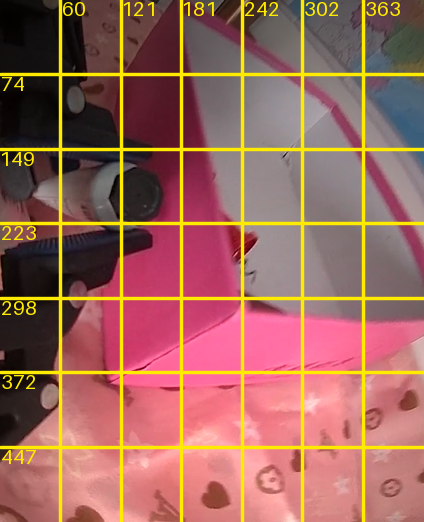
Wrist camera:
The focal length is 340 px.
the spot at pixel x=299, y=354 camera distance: 157 millimeters.
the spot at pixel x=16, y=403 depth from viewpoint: 62 millimeters.
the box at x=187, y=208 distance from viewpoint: 128 millimeters.
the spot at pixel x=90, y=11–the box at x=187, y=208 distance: 378 millimeters.
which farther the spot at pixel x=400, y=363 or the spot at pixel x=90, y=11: The spot at pixel x=90, y=11.
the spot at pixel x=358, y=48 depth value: 404 millimeters.
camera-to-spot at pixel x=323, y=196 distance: 373 millimeters.
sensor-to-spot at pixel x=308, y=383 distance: 255 millimeters.
